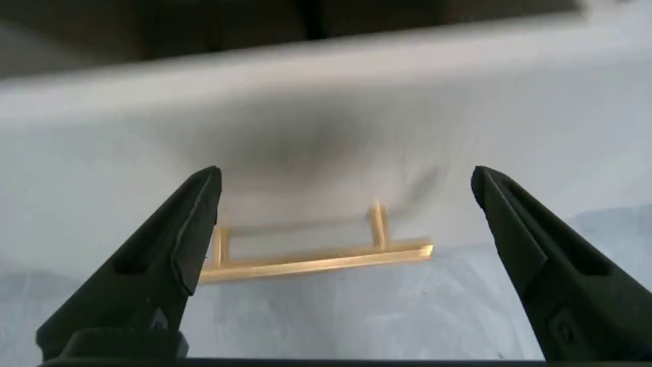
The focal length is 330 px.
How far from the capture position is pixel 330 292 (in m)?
0.638

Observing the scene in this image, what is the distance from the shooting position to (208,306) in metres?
0.639

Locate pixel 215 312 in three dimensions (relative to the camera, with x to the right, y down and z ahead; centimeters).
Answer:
(-21.0, 24.9, 63.8)

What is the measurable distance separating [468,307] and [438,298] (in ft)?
0.173

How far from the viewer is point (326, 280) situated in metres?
0.639

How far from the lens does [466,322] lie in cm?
60.5

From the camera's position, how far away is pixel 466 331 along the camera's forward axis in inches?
23.55

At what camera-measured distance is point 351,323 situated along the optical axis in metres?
0.621

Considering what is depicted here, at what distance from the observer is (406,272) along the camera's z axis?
636 mm

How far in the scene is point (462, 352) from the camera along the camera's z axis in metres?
0.604

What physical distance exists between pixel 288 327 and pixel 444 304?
0.293 m

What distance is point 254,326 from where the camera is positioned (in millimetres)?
625

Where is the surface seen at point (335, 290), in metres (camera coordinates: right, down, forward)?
(0.021, 0.205, 0.639)

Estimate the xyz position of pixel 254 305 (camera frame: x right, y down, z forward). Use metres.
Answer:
(-0.135, 0.234, 0.637)

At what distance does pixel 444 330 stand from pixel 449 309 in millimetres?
39
